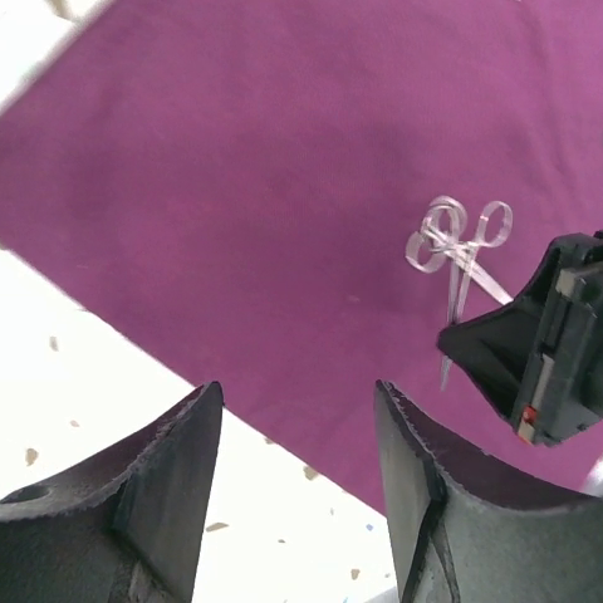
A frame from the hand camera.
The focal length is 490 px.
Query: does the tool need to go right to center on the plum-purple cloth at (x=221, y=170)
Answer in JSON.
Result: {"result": false}
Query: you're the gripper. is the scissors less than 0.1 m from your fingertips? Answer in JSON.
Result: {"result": false}
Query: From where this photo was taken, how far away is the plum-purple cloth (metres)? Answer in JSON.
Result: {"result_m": 0.253}
